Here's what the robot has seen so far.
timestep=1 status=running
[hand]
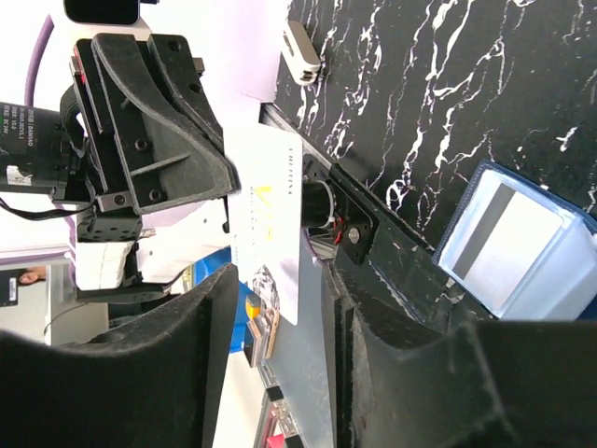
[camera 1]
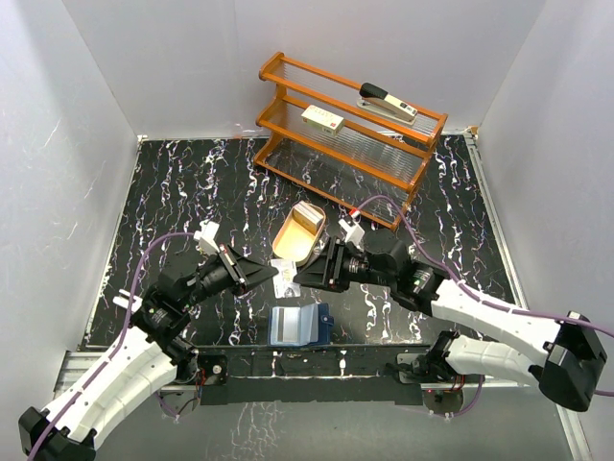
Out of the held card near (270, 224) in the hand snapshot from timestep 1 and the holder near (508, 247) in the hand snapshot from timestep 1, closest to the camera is the held card.
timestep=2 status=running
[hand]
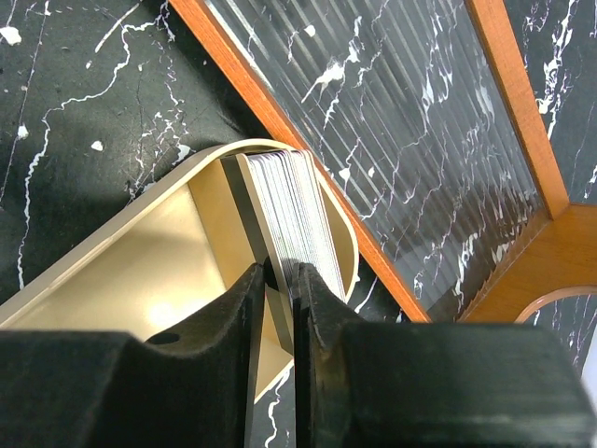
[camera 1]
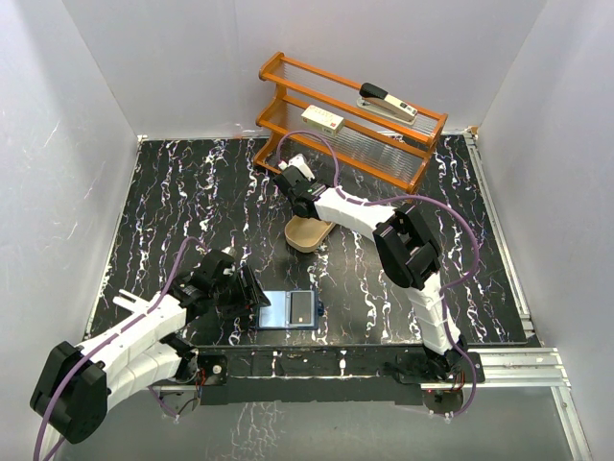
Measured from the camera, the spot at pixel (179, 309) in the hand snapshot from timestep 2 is 18.6cm away.
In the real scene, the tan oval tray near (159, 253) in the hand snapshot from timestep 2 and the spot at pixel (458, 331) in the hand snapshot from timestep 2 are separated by 16.4cm, point to point.
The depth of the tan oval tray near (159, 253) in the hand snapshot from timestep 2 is 17.6cm.
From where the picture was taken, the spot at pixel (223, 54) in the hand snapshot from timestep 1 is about 62.3cm away.
